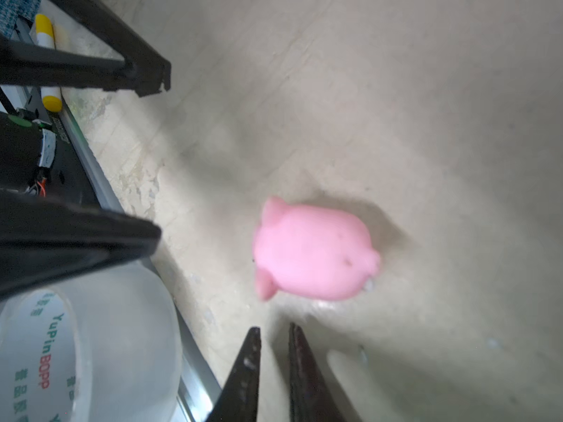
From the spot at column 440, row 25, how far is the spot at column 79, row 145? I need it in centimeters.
approximately 27.9 cm
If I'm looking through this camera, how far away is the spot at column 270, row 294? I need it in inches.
approximately 3.2 in
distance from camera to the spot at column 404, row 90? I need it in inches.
approximately 3.5 in
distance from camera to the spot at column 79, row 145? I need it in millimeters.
approximately 217 mm
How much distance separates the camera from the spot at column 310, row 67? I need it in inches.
approximately 4.3 in
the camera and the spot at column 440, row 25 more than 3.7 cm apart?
yes
